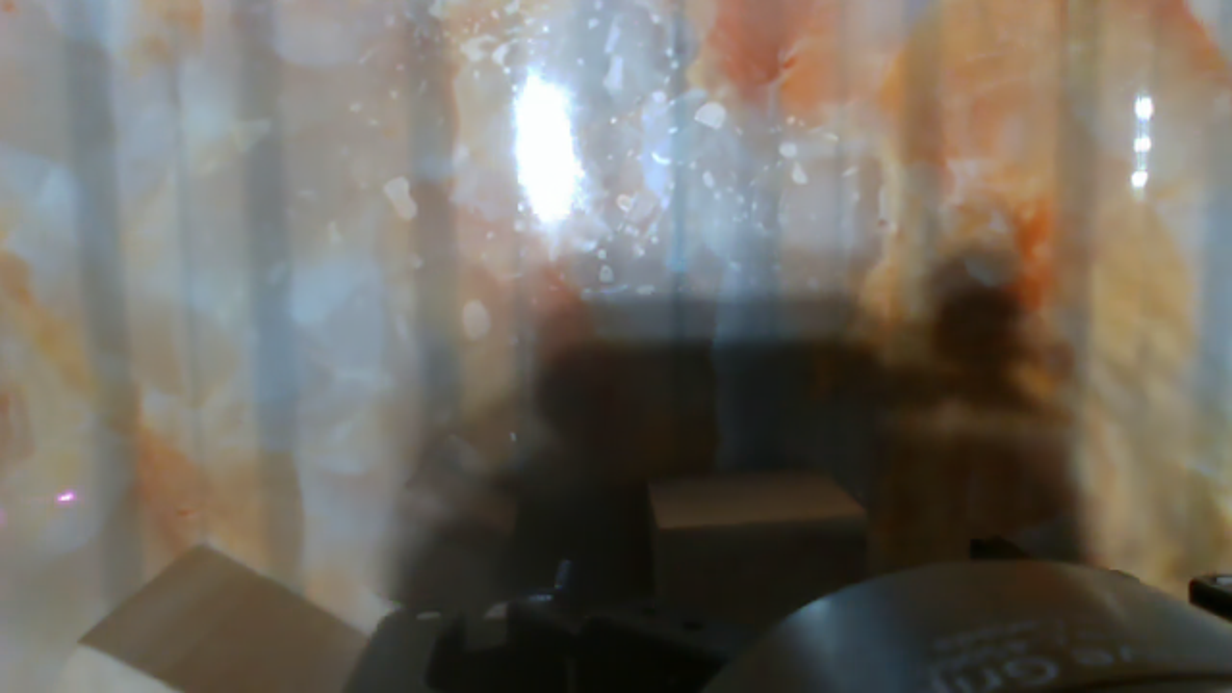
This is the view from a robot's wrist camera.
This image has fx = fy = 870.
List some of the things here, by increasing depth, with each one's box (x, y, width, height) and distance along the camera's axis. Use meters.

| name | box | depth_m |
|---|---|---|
| brown cardboard box | [651, 472, 215, 156] | 0.208 |
| brown cardboard box | [81, 547, 285, 146] | 0.219 |

